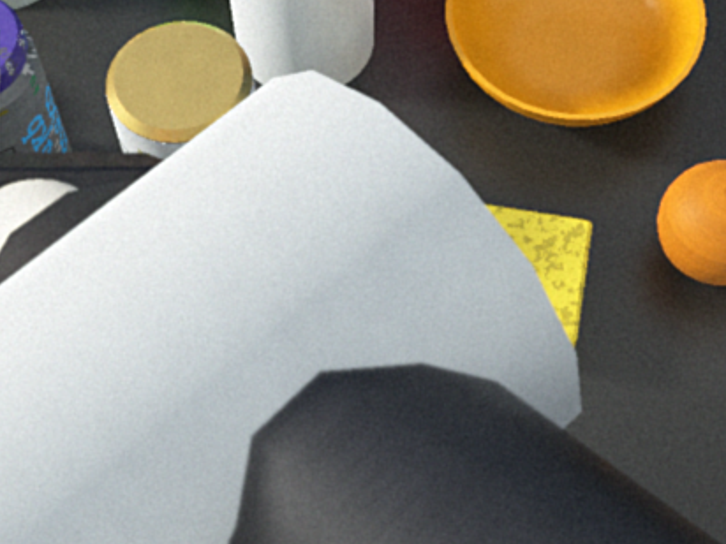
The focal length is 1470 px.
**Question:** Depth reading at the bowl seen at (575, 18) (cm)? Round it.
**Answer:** approximately 81 cm

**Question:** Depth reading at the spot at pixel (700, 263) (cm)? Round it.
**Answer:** approximately 70 cm

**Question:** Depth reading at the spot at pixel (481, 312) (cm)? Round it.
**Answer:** approximately 27 cm

